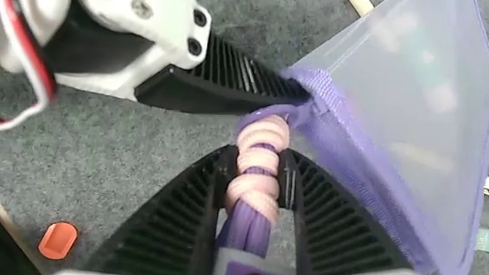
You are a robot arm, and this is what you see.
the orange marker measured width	0.019 m
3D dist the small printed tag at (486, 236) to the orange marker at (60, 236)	0.300 m
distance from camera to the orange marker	0.247 m
